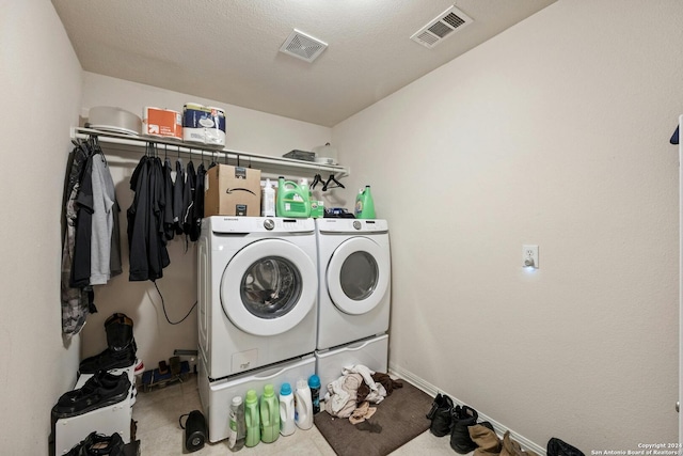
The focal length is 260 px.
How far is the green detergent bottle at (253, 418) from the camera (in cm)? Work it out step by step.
Edge pixels: (252, 389), (253, 447)
Real size ≈ 32.1 cm
Size in pixels = √((253 - 252)² + (447 - 389)²) = 58 px
Distance from the camera = focal length × real size / size in pixels = 260 × 32.1 / 58 = 143.9 cm
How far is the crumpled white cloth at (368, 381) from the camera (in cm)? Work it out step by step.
Edge pixels: (354, 364), (378, 403)
Real size ≈ 32.1 cm
Size in pixels = √((378 - 354)² + (403 - 364)²) = 46 px
Distance from the camera = focal length × real size / size in pixels = 260 × 32.1 / 46 = 181.4 cm
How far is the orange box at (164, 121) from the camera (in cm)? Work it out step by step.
Edge pixels: (142, 123), (182, 123)
Real size ≈ 26.2 cm
Size in pixels = 182 - 142 = 40 px
Distance from the camera = focal length × real size / size in pixels = 260 × 26.2 / 40 = 170.3 cm
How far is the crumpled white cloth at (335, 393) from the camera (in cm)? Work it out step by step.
Edge pixels: (343, 376), (332, 415)
Real size ≈ 26.3 cm
Size in pixels = √((343 - 332)² + (415 - 376)²) = 41 px
Distance from the camera = focal length × real size / size in pixels = 260 × 26.3 / 41 = 166.8 cm
